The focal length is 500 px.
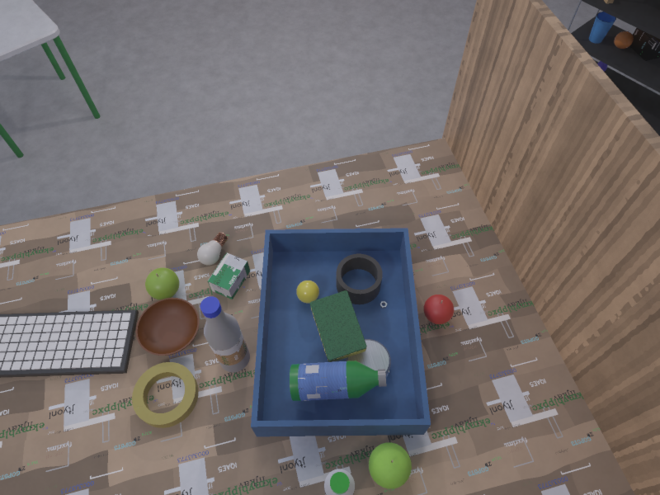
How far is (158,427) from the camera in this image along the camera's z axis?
898 millimetres

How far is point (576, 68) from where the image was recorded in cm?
75.1

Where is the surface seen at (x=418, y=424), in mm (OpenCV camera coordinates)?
(148, 295, 827)

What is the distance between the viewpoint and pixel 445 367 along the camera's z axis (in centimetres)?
95.6

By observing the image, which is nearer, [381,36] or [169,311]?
[169,311]

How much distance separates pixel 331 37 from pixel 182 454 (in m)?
2.392

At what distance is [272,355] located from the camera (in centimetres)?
96.8

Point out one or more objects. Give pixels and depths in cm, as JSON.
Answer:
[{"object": "box", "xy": [228, 275], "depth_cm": 102.0}, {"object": "ball", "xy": [308, 291], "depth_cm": 99.5}, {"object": "bottle", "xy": [333, 380], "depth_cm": 85.1}, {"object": "sponge", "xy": [338, 327], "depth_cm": 91.4}]

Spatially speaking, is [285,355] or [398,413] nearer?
[398,413]

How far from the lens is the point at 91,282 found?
1.063 m

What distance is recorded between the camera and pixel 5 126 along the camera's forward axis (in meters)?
2.350

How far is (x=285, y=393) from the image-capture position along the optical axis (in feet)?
3.046

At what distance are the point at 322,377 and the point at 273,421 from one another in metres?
0.109

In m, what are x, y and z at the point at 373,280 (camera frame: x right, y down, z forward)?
(0.092, 0.070, 1.058)

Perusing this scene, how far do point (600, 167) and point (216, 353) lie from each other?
694 mm

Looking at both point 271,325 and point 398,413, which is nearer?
point 398,413

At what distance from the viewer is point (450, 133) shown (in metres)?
1.249

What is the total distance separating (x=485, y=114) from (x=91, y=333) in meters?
0.923
